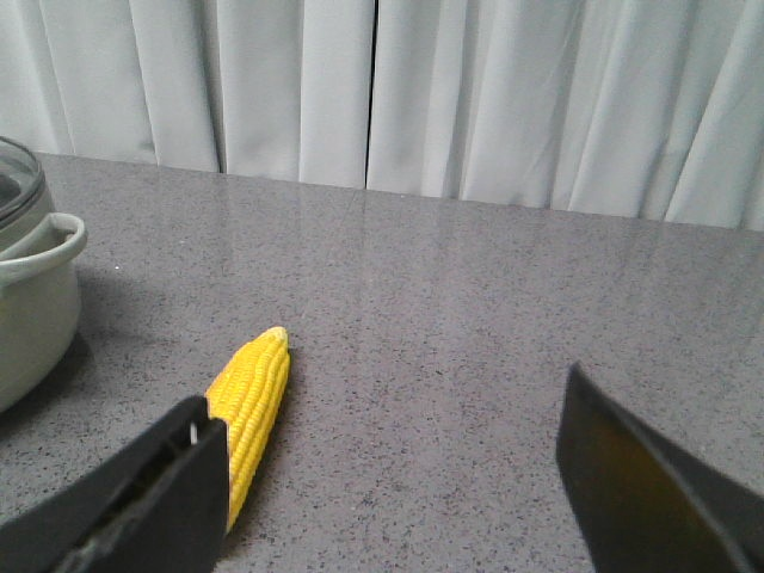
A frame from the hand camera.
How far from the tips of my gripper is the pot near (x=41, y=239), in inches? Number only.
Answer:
13.4
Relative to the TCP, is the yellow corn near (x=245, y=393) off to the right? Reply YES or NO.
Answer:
NO
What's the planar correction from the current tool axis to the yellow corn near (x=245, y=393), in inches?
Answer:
3.5 left / 5.1 down
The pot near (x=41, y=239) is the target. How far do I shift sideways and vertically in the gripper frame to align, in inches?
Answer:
8.6 left / 1.6 down
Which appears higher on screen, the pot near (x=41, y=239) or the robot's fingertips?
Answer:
the pot near (x=41, y=239)
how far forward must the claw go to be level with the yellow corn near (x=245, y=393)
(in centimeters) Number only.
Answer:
22.0
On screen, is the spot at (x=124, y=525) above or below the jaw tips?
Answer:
below
